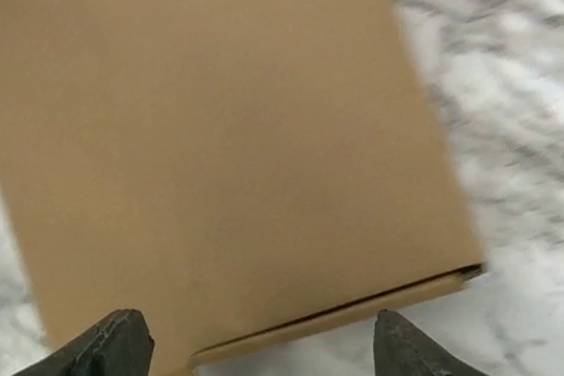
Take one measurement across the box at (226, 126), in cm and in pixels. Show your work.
Physical size ≈ 13.8 cm
Edges: (5, 198), (413, 66)
Apparent size = √((413 − 5)² + (198 − 66)²) = 429 px
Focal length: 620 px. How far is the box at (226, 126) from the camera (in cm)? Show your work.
Distance = focal length × physical size / apparent size = 620 × 13.8 / 429 = 19.9 cm
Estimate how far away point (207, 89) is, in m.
0.19
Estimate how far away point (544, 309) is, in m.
0.21
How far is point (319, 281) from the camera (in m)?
0.18
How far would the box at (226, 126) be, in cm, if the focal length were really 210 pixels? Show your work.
Distance = focal length × physical size / apparent size = 210 × 13.8 / 429 = 6.8 cm
